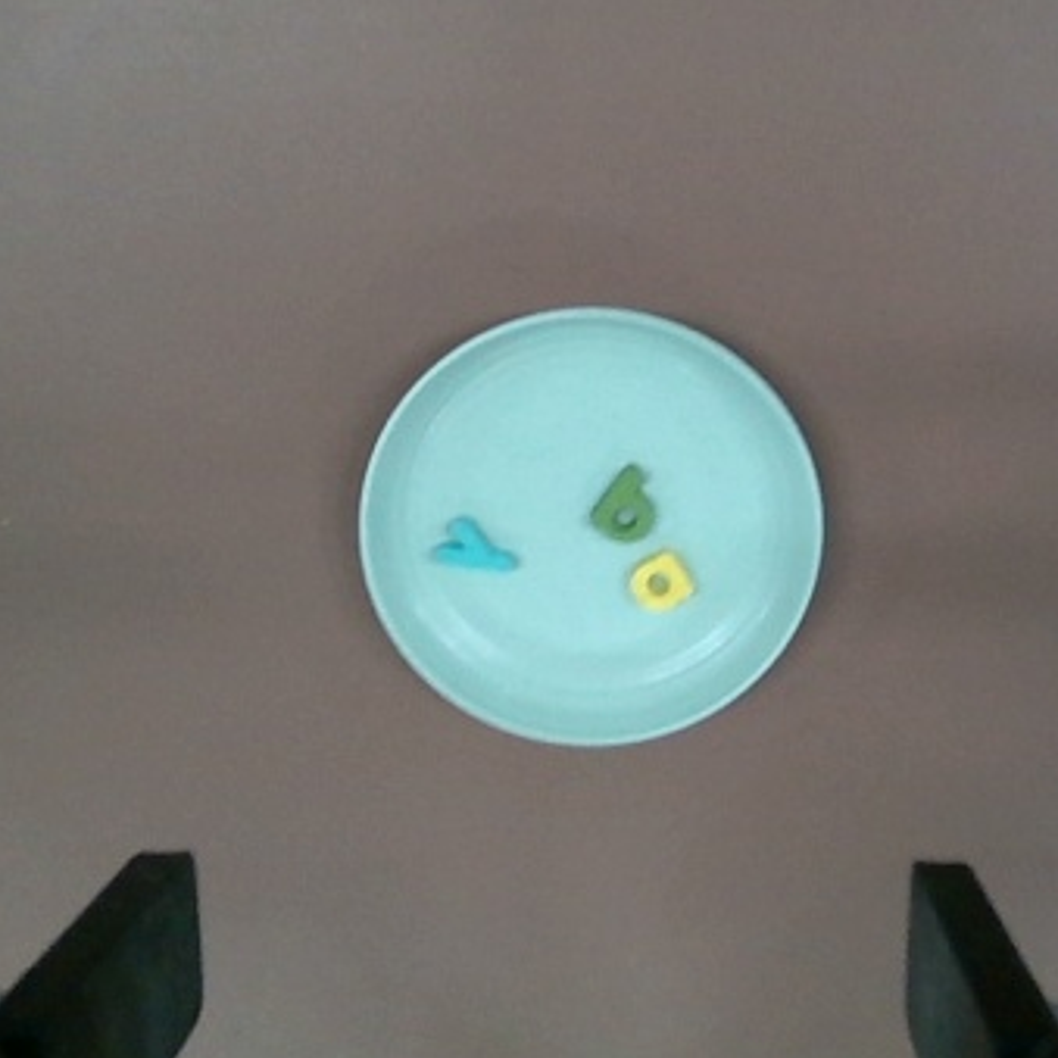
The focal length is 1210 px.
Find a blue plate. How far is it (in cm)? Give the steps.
Position in the image: (591, 504)
Endpoints: (360, 527), (822, 527)
Apparent size = 822 - 360 = 462 px
True size ~ 19.9 cm
Depth = focal length * true size / apparent size = 1210 * 19.9 / 462 = 52.1 cm
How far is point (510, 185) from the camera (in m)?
0.50
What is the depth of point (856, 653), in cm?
56.0
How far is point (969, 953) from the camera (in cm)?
12.3
